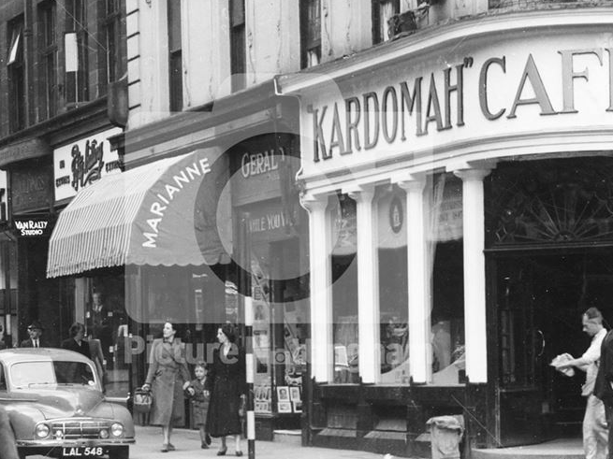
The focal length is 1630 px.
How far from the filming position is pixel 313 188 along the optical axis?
23893 mm

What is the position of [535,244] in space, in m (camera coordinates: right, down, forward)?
(2.74, 0.18, 19.58)

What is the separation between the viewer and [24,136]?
35861 millimetres

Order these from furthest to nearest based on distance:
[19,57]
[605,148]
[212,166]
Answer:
1. [19,57]
2. [212,166]
3. [605,148]

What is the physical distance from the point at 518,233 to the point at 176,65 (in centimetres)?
1144

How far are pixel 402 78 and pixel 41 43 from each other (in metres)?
16.1

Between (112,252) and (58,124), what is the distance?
23.7ft

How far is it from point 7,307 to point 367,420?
57.0 ft

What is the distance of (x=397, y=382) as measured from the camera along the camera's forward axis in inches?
868

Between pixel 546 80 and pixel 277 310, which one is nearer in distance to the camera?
pixel 546 80

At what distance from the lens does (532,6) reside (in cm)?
1922

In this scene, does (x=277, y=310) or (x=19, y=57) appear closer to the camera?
(x=277, y=310)

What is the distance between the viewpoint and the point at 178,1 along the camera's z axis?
29480mm

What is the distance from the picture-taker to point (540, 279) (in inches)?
819

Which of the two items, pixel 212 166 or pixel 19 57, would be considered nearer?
pixel 212 166

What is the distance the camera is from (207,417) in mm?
23334

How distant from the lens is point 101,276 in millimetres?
31208

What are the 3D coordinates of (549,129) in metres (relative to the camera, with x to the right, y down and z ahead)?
(2.81, -1.16, 18.95)

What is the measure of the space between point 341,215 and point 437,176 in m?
2.92

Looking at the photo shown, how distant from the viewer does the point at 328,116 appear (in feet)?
76.7

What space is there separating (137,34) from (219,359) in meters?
9.96

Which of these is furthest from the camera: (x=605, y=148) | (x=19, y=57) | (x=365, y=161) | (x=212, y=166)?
(x=19, y=57)

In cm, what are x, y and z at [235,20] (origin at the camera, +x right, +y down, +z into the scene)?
(-118, -347, 2705)
